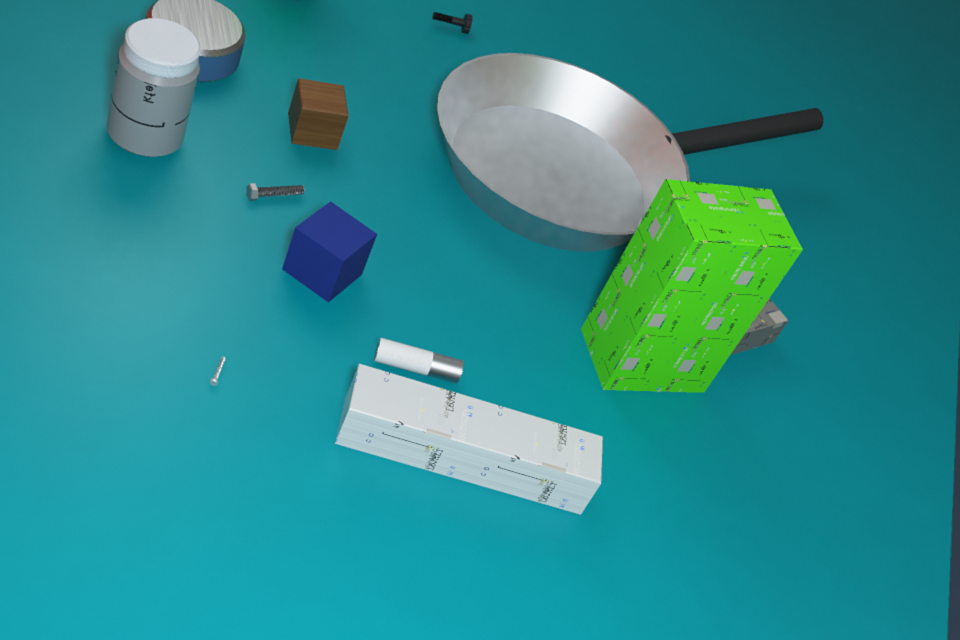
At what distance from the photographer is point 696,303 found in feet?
3.297

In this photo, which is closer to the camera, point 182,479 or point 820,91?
point 182,479

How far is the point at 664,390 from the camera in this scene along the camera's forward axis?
108.3 centimetres

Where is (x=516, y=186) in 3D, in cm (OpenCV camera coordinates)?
(3.2, -11.8, 119.7)

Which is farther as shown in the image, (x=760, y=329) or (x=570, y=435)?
(x=760, y=329)

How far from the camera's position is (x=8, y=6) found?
1143 mm

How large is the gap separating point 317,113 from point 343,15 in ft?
0.696

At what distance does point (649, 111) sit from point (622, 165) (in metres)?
0.057

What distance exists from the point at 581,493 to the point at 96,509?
33.0 centimetres

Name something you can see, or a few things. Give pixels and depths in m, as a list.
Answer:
- cube (329, 251): 1.001 m
- bolt (272, 191): 1.081 m

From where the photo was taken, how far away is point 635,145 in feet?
4.185

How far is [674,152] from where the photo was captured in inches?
49.11

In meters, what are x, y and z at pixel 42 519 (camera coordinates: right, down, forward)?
(-0.268, 0.122, 0.826)

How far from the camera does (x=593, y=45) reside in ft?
4.617

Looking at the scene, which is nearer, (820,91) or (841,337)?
(841,337)

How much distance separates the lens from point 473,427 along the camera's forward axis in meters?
0.937

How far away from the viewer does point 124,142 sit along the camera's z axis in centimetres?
105.8

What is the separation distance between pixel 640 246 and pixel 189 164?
1.205ft
